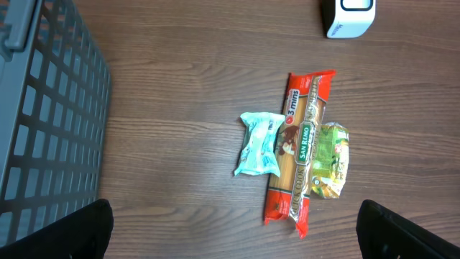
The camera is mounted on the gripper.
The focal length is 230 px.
- the green pack near (x=257, y=159) z distance from camera (mm): 421
- lateral gap from the fingertips to the green pack near (x=257, y=159) (mm): right 46
- the grey basket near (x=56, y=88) sideways correction (mm): left 196
- fingers to the grey basket forward along the gripper's pointing direction (mm): 180
